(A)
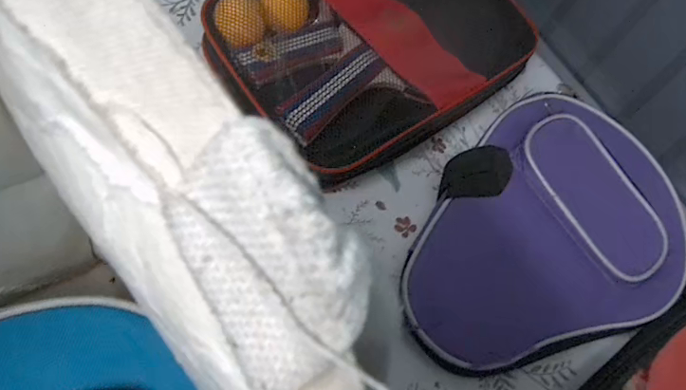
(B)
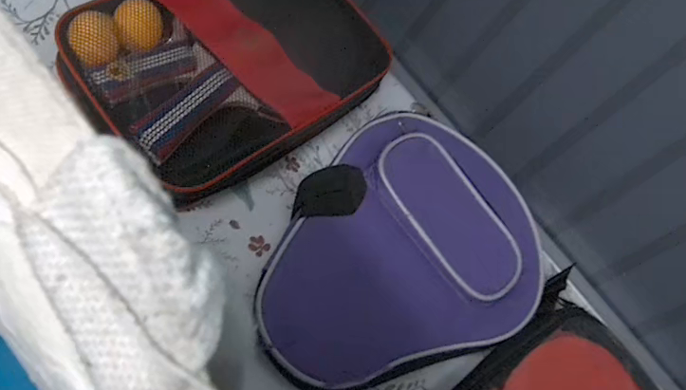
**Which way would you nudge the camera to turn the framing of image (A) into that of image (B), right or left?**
right

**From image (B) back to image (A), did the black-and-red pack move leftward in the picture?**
no

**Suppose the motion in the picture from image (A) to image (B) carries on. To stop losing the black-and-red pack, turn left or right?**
left

